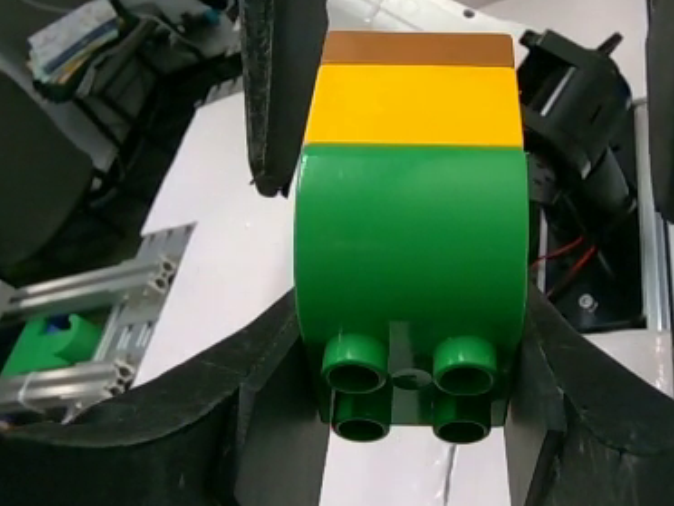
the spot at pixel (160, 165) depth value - 103.9 inches
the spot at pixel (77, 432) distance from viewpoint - 2.8 inches
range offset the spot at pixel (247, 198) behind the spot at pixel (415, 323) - 27.0 inches
